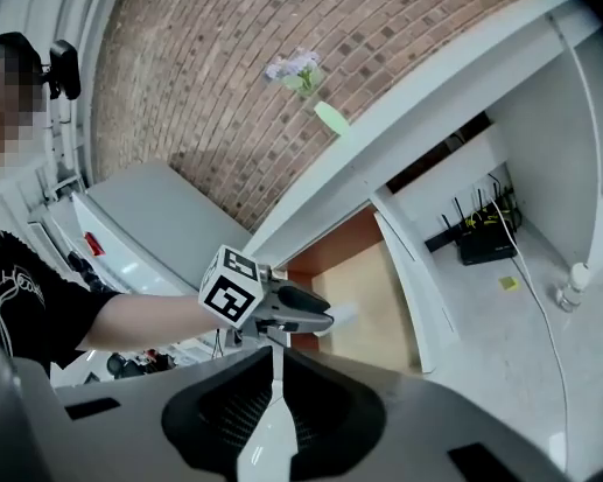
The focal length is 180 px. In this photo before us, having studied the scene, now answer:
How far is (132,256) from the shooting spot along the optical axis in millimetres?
535

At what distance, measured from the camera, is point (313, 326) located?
0.239m

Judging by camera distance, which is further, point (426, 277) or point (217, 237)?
point (217, 237)

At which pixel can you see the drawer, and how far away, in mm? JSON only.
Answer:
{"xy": [367, 298], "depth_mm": 396}

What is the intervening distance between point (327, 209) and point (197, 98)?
0.957 meters

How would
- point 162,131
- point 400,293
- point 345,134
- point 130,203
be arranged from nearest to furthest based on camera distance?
point 400,293 < point 345,134 < point 130,203 < point 162,131

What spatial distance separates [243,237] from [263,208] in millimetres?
211

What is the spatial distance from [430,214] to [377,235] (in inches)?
20.78

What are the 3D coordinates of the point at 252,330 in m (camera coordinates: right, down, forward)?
(-0.064, 0.121, 0.212)

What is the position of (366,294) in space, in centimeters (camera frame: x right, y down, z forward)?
(15.7, 12.4, 40.1)

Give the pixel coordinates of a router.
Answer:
[477,238]

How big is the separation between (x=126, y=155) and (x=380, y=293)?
178.0 centimetres

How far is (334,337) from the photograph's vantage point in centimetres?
41.9

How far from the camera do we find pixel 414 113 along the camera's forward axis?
21.3 centimetres

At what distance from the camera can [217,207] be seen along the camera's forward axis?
0.997m

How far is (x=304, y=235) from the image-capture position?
37.9cm

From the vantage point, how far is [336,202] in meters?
0.321

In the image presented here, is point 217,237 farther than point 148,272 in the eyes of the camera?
Yes

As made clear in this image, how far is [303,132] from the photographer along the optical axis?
2.455ft
